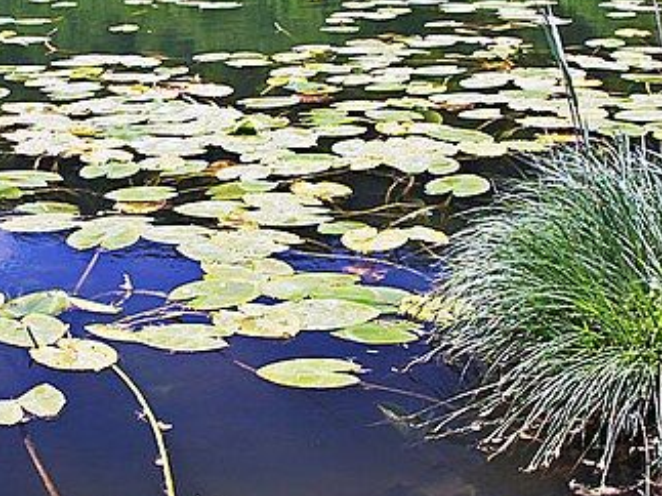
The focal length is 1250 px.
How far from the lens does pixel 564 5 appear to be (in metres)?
8.49

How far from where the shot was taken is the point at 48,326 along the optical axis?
10.4 feet

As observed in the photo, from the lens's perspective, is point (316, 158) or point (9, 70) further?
point (9, 70)

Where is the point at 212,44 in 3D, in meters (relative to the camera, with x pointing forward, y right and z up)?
(7.06, -0.68, 1.17)

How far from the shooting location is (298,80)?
5.88 metres

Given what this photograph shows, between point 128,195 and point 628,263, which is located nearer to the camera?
point 628,263

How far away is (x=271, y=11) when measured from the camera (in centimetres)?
830

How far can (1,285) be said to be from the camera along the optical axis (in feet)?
11.5

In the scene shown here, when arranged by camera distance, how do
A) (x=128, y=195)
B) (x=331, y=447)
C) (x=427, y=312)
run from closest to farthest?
(x=331, y=447) < (x=427, y=312) < (x=128, y=195)

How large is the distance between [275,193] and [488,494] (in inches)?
71.4

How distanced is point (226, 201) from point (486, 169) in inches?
41.5

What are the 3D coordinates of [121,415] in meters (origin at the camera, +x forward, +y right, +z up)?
(2.80, -0.47, -0.38)

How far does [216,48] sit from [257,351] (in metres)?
4.10

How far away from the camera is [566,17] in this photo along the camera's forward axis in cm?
801

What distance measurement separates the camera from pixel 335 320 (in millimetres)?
3173

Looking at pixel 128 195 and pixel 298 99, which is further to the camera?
pixel 298 99

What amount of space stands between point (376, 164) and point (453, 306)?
1381 mm

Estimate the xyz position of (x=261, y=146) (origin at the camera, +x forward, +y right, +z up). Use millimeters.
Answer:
(4697, -265, 384)

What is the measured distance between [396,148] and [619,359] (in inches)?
81.8

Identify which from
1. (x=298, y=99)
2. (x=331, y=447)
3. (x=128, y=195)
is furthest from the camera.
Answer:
(x=298, y=99)

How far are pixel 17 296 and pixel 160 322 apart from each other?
48cm

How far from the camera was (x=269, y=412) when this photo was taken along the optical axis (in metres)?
2.84

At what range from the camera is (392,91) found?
568 cm
